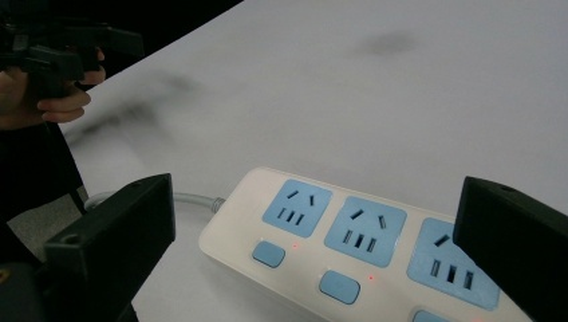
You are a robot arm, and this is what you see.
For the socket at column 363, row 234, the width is 1.3in.
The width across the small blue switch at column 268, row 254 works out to 0.4in.
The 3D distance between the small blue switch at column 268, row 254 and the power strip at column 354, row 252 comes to 1.8in.
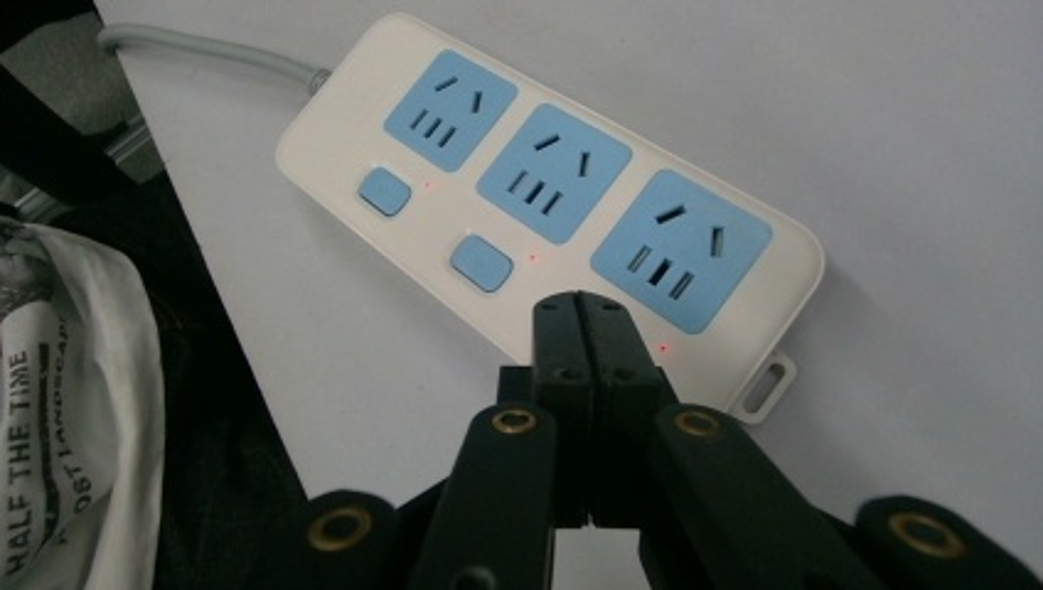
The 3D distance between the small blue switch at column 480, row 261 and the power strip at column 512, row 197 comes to 0.8in.
